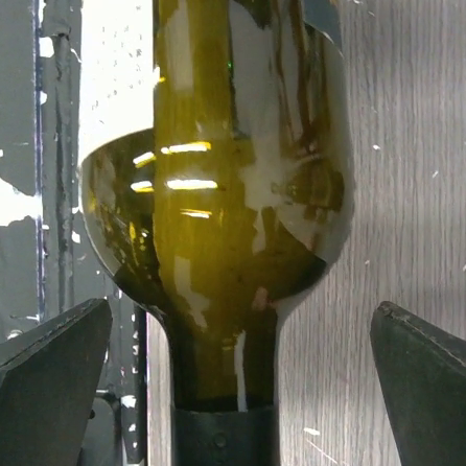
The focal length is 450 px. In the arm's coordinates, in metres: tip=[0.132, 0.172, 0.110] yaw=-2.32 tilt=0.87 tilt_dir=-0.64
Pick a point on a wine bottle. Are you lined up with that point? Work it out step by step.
Wine bottle: at (218, 187)
Going straight down, the gripper lands at: (236, 310)
Offset right in the picture ≈ 0.005 m (measured parallel to the ground, though from here the point appears left of the landing spot)
Offset up in the picture ≈ 0.032 m
Picture right, in the arm's axes = (cos(yaw), sin(yaw)) = (cos(-2.32), sin(-2.32)) = (-0.681, -0.732)
Picture up, in the arm's axes = (-sin(yaw), cos(yaw)) = (0.732, -0.681)
Move = offset right × picture right + offset up × picture up = 0.005 × (-0.681, -0.732) + 0.032 × (0.732, -0.681) = (0.020, -0.025) m
Goal = tip + move = (0.132, 0.172) + (0.020, -0.025) = (0.152, 0.147) m
Distance to move = √(0.020² + (-0.025)²) = 0.032 m
Lined up (within 0.02 m)? 0.032 ≥ 0.02, so no
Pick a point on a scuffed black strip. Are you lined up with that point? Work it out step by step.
Scuffed black strip: at (2, 89)
Going straight down, the gripper lands at: (236, 310)
Offset right in the picture ≈ -0.156 m
Offset up in the picture ≈ 0.117 m
Picture right, in the arm's axes = (cos(yaw), sin(yaw)) = (cos(-2.32), sin(-2.32)) = (-0.681, -0.732)
Picture up, in the arm's axes = (-sin(yaw), cos(yaw)) = (0.732, -0.681)
Move = offset right × picture right + offset up × picture up = -0.156 × (-0.681, -0.732) + 0.117 × (0.732, -0.681) = (0.192, 0.035) m
Goal = tip + move = (0.132, 0.172) + (0.192, 0.035) = (0.324, 0.207) m
Distance to move = √(0.192² + 0.035²) = 0.195 m
Lined up (within 0.02 m)? 0.195 ≥ 0.02, so no
